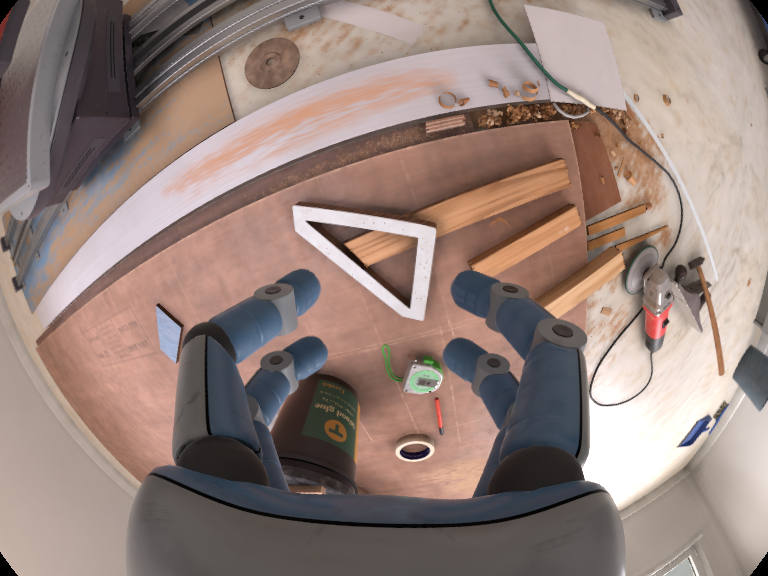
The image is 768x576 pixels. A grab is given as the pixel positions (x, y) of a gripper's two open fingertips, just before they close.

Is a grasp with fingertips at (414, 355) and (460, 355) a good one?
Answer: No

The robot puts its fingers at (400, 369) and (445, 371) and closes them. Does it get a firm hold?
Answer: Yes

